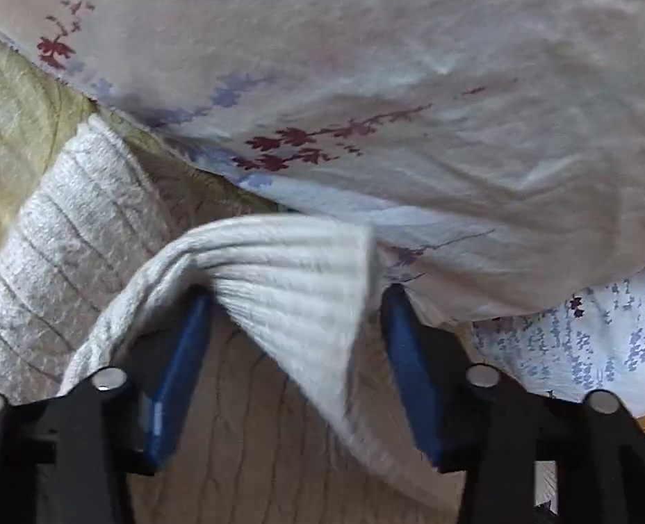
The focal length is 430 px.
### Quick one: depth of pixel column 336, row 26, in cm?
6.1

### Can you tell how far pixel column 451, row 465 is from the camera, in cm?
7.2

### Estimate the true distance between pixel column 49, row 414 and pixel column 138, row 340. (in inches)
1.1

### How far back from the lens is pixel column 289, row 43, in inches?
2.6

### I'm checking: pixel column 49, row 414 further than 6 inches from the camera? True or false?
False

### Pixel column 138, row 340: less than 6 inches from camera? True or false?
True

